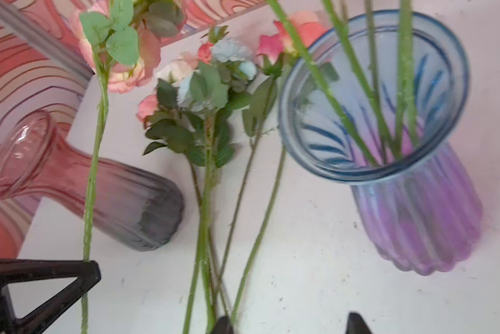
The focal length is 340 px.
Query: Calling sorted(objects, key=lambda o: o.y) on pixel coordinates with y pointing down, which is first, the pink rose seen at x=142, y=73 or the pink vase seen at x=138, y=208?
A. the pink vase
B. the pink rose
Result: B.
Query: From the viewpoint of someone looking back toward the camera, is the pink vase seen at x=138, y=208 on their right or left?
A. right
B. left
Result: A.
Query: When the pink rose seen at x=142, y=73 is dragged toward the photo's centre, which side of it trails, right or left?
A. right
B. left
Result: B.
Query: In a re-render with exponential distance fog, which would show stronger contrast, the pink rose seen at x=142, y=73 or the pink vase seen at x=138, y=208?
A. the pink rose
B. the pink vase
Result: A.
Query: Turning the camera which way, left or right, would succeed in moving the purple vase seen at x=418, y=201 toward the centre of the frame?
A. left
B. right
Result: B.
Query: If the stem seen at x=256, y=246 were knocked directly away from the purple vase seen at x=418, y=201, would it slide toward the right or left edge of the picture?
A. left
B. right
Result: A.
